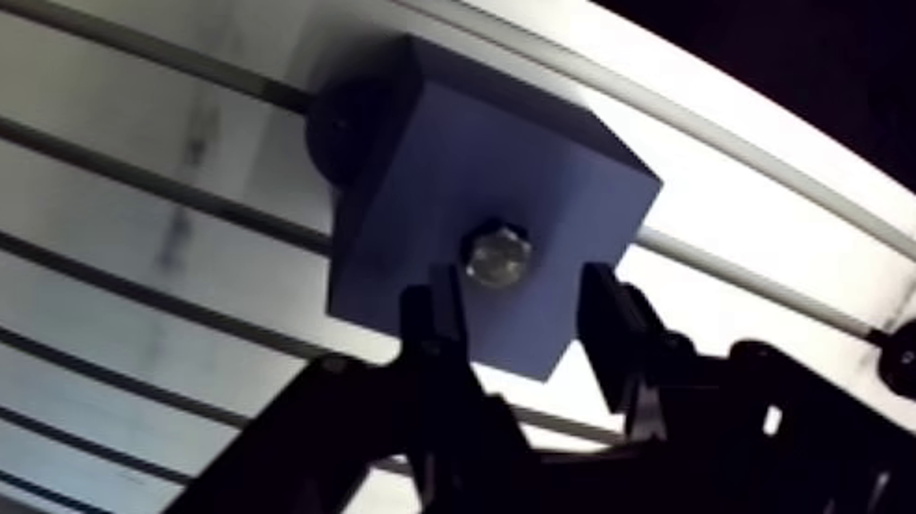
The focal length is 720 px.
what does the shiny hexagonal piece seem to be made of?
it seems to be made of metal.

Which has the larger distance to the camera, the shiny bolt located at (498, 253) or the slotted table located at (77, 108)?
the slotted table

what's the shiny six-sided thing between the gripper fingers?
it looks like the hex head of a bolt.

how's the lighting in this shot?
uneven, with bright glare and deep shadows

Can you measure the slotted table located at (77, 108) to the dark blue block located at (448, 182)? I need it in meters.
roughly 0.148 metres

